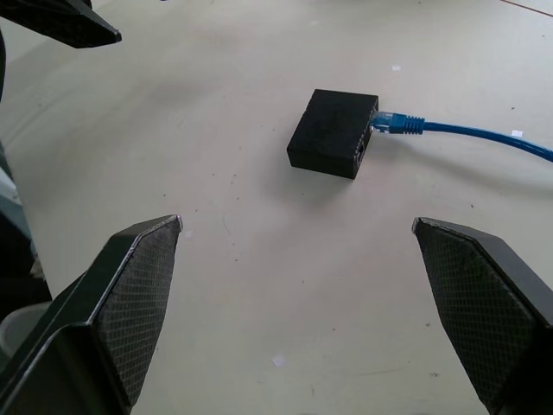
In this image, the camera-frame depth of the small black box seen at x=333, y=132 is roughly 21 cm.
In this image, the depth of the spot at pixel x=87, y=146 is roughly 29 cm.
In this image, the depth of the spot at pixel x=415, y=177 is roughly 20 cm.
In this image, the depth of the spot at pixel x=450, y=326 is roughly 8 cm.
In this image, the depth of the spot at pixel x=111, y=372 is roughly 6 cm.
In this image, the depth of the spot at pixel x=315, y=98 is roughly 23 cm.
